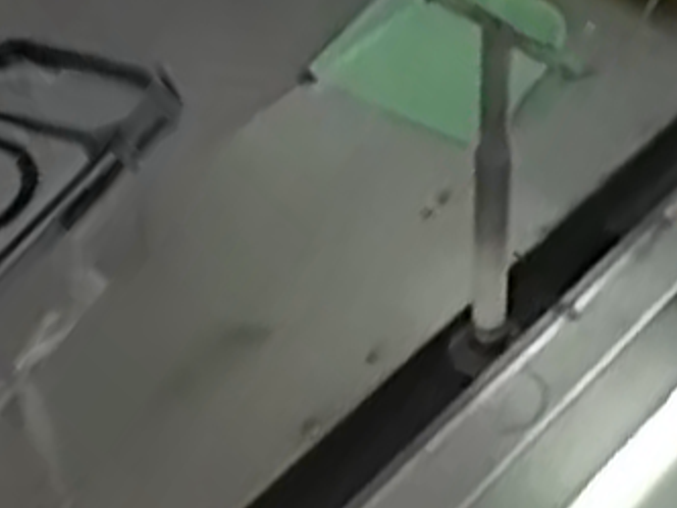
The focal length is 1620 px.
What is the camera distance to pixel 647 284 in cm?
84.8

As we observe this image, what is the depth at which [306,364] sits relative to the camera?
0.774 meters

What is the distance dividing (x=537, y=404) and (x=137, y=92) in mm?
321

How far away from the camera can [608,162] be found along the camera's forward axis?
91.5 centimetres

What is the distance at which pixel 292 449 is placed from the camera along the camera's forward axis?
0.749 meters

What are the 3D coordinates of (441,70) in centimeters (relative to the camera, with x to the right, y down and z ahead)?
(5.8, -10.3, 90.6)

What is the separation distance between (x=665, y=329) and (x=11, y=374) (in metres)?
0.431

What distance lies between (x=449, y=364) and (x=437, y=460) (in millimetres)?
49

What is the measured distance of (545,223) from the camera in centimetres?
87.1

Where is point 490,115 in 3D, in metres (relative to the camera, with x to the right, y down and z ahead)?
(0.067, -0.061, 0.714)

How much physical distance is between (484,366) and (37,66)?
0.339 meters

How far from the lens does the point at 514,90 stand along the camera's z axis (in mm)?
702

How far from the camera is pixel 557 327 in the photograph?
0.804 m

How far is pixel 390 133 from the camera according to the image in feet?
3.041

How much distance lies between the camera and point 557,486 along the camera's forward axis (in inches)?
35.69

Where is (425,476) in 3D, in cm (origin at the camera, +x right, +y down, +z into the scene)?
(4.3, 11.0, 80.9)
